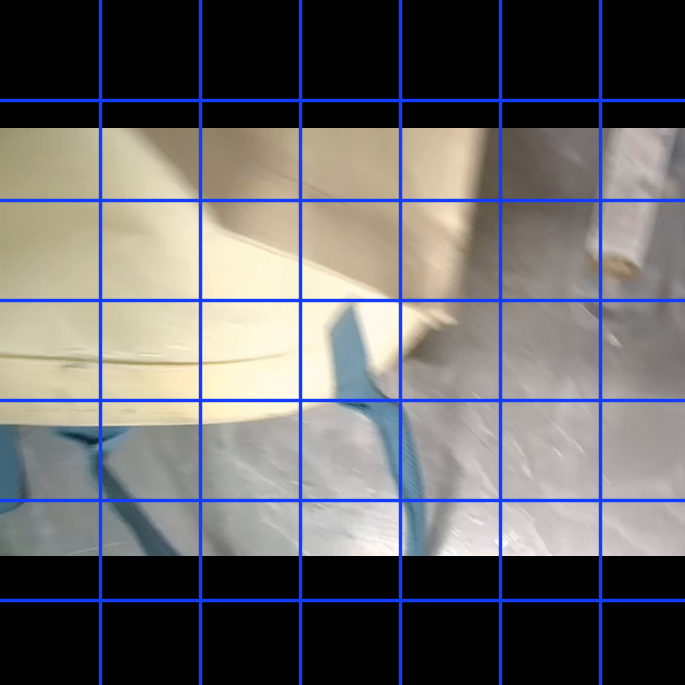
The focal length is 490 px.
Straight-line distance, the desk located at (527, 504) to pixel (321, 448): 125 millimetres.
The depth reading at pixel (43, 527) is 411 millimetres.
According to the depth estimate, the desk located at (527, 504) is 234 millimetres from the camera.
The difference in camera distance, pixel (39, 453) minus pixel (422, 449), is 150 millimetres.
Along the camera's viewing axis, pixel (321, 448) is 300 millimetres out.
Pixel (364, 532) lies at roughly 282 millimetres from the camera.
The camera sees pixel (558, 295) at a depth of 235 millimetres.
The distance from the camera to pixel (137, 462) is 370 millimetres.
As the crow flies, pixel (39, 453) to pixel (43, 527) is 49 millimetres.
